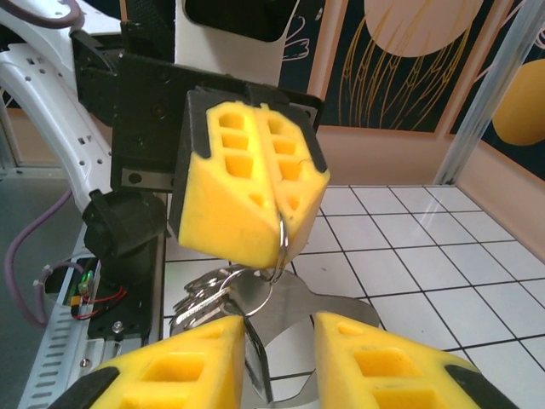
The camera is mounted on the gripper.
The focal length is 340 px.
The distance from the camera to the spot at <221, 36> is 144 millimeters.
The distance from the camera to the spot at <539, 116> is 691 millimeters.
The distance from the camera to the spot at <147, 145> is 151 millimeters.
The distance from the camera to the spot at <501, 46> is 720 millimeters.
